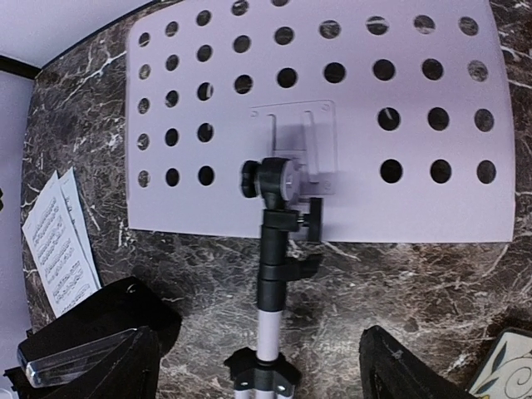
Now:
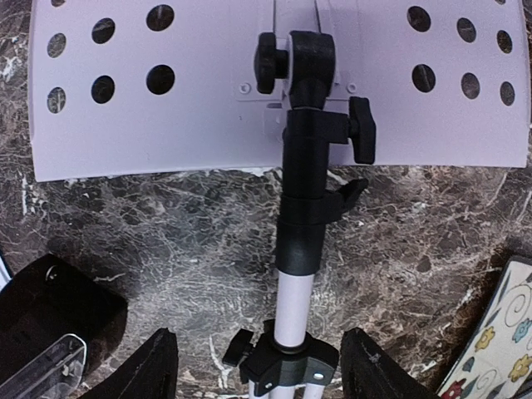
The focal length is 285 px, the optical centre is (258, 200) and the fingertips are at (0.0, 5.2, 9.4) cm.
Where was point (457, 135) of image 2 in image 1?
[425, 216]
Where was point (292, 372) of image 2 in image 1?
[263, 379]
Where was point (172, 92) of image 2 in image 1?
[213, 185]
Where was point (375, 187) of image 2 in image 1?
[365, 257]
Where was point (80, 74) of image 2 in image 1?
[158, 164]
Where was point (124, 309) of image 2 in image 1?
[178, 323]
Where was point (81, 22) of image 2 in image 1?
[158, 129]
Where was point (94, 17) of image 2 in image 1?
[165, 127]
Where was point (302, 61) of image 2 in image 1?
[262, 182]
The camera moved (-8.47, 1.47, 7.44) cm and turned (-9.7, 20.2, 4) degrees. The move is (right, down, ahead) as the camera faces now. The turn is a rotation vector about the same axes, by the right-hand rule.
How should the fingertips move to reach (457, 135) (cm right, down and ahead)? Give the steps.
Match in image 1: (425, 216)
Lens distortion: too large to triangulate
Depth ≈ 16.5 cm
Right of the camera ≈ 14.2 cm
Down from the camera ≈ -4.6 cm
From the fingertips = (right, down, depth) - fingertips = (14.2, -4.6, 16.5) - (0.0, 5.2, 9.4) = (14.2, -9.8, 7.1) cm
Between the fingers? no
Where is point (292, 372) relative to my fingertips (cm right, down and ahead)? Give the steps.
Match in image 1: (263, 379)
Lens distortion: large, but it has little effect on this depth
Corrected for the turn = (263, 379) rotated by (9.7, -20.2, -4) degrees = (174, 327)
Parallax in x = 174 - 292 = -118 px
Pixels from centre = 174 - 258 = -84 px
Depth = (focal length * move right - pixels from centre * move ahead) / parallax = (285 * (-8.47) - (-84) * 7.44) / (-118) = (-2413.95 - (-624.96)) / (-118) = -1788.99 / (-118) = 15.2 cm
Right of the camera ≈ 2.1 cm
Down from the camera ≈ 10.6 cm
From the fingertips = (right, down, depth) - fingertips = (2.1, 10.6, 15.2) - (0.0, 5.2, 9.4) = (2.1, 5.4, 5.8) cm
Between the fingers? no
